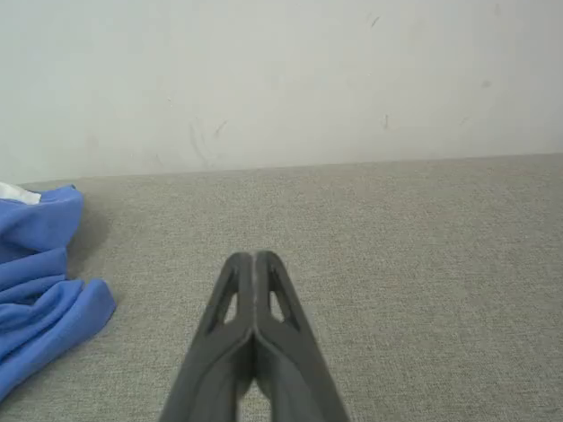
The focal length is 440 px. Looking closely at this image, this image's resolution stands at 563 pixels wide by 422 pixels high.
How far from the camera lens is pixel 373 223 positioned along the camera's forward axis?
367mm

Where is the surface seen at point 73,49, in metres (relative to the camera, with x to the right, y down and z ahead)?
(-0.252, -0.195, 0.526)

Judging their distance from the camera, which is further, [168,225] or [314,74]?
[314,74]

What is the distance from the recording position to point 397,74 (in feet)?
1.85

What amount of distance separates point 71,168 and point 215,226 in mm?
352

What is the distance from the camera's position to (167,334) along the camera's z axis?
27.9cm

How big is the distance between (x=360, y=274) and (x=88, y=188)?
0.29 meters

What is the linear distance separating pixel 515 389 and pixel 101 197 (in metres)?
0.37

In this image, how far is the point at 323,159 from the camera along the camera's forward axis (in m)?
0.63

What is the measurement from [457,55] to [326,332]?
43.2 centimetres

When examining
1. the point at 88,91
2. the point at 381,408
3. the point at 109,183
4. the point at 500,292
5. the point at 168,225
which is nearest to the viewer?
the point at 381,408

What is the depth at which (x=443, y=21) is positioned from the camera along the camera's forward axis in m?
0.53

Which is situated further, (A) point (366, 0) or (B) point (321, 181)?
(A) point (366, 0)

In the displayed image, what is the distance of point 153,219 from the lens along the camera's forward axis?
39.1 cm

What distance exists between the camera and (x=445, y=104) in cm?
59.0

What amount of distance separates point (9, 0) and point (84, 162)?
0.715 feet

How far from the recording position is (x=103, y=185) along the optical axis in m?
0.45

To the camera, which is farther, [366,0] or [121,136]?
[121,136]

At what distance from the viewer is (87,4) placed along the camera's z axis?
0.50m

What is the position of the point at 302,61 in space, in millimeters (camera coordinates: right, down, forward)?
(26, -185, 549)

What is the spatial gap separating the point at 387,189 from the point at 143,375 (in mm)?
263

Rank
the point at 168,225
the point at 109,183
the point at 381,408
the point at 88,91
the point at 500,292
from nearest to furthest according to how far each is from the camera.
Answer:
the point at 381,408, the point at 500,292, the point at 168,225, the point at 109,183, the point at 88,91

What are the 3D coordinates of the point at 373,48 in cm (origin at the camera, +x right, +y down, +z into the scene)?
(11.4, -19.9, 54.4)
